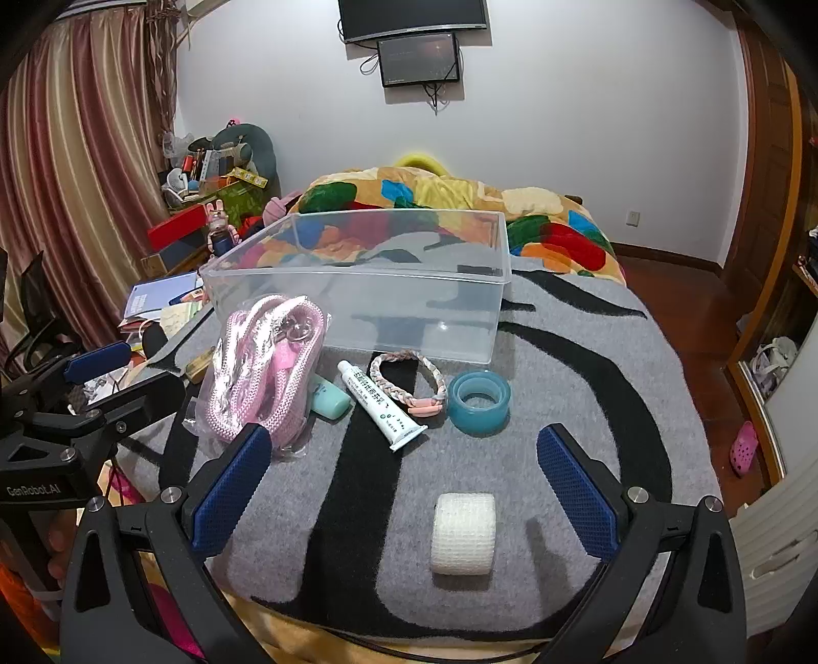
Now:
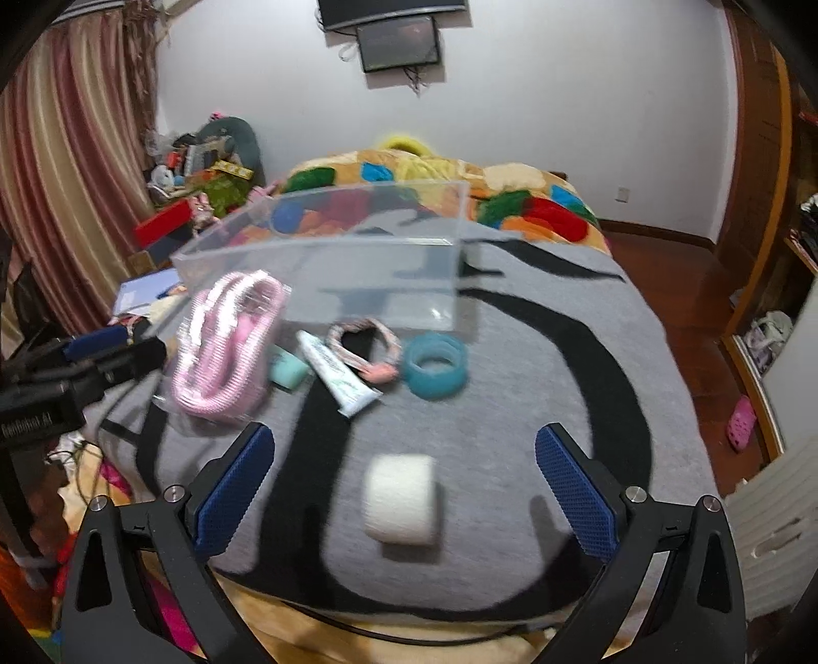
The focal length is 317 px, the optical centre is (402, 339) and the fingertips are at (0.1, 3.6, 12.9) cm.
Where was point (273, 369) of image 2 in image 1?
[313, 399]
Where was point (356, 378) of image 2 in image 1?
[401, 412]
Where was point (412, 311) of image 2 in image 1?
[449, 344]
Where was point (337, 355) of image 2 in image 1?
[380, 387]
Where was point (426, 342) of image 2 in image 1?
[469, 378]
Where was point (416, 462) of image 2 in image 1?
[478, 499]
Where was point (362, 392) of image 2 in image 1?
[408, 425]
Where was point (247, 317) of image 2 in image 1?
[286, 344]
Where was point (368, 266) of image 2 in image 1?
[403, 295]
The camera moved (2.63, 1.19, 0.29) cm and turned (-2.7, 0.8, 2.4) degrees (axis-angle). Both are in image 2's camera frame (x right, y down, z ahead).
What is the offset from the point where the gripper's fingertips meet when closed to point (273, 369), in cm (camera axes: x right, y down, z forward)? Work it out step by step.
In image 1: (313, 399)
Lens distortion: too large to triangulate
Depth by eye ≈ 20.1 cm
Right of the camera ≈ -8.7 cm
Down from the camera ≈ 2.0 cm
Offset = (right, down, depth) - fingertips = (-8.7, 2.0, 20.1) - (0.1, 3.6, 12.9) = (-8.8, -1.6, 7.2) cm
Would closing now pinch that exact spot? no
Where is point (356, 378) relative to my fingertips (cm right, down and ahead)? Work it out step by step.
In image 1: (401, 412)
Lens distortion: small
Corrected for the turn = (401, 412) rotated by (2.7, -0.8, -2.4) degrees = (399, 397)
Parallax in x = 399 - 356 = 43 px
Pixels from centre = 399 - 402 = -3 px
Depth = (focal length · move right - pixels from centre · move ahead) / parallax = (317 · 2.63 - (-3) · 0.29) / 43 = (833.71 - (-0.87)) / 43 = 834.58 / 43 = 19.4 cm
Right of the camera = (x - centre x) · depth / focal length = (356 - 402) · 19.4 / 317 = -2.8 cm
Down from the camera = (y - centre y) · depth / focal length = (378 - 339) · 19.4 / 317 = 2.4 cm
Offset = (right, down, depth) - fingertips = (-2.8, 2.4, 19.4) - (0.1, 3.6, 12.9) = (-2.9, -1.2, 6.5) cm
Would closing now pinch that exact spot? no
